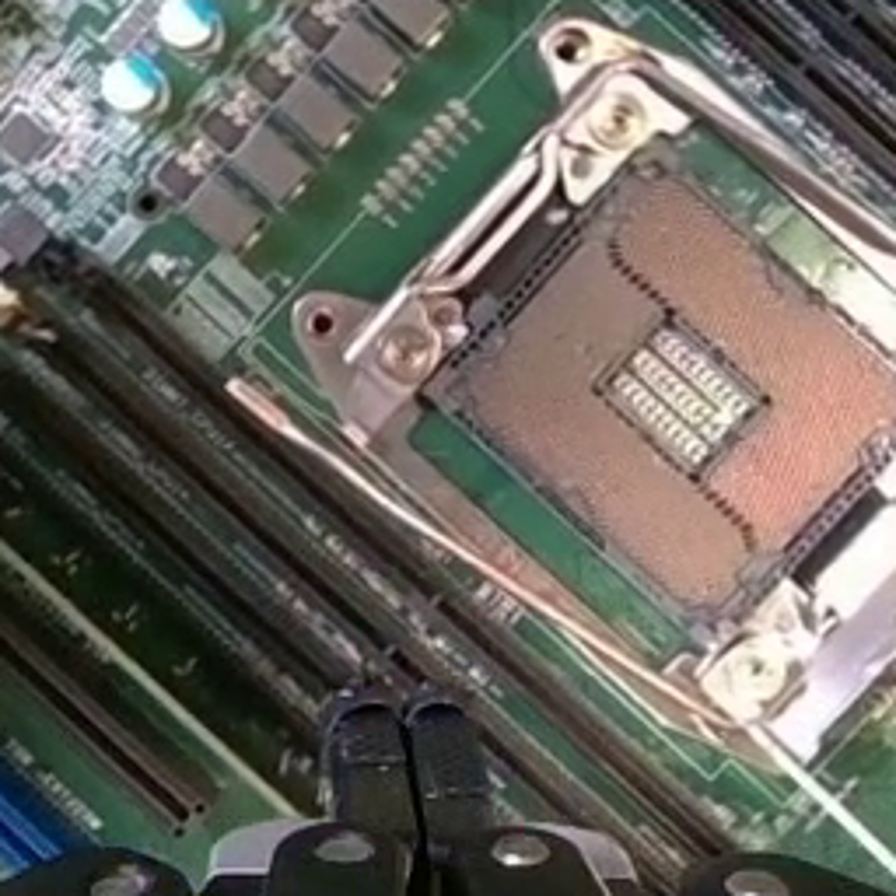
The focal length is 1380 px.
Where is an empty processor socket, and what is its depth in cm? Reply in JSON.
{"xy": [687, 393], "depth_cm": 20.5}
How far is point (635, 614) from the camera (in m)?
0.206
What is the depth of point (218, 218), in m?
0.204
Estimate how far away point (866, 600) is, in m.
0.198
